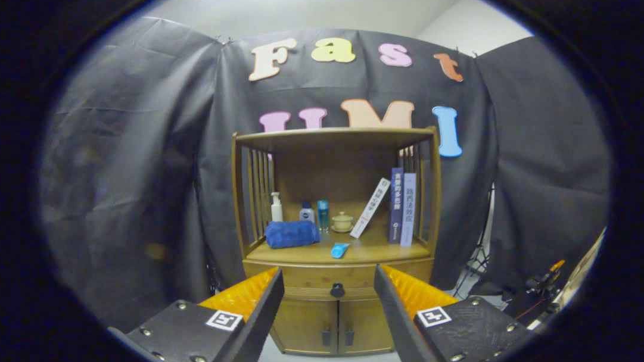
Query: Where along the depth axis is the blue folded towel at pixel column 292, row 234, counting from the camera? A rough figure will do.
Result: 58 cm
Query: Where along the depth axis is the small lidded pot at pixel column 342, row 222, counting from the camera? A rough figure will do.
Result: 71 cm
Query: Where along the depth axis is the countertop at pixel column 360, row 249, counting from the camera? A rough figure will do.
Result: 55 cm
Query: Where along the depth axis is the surface at column 416, row 136, counting from the camera? A rough figure will do.
Result: 50 cm
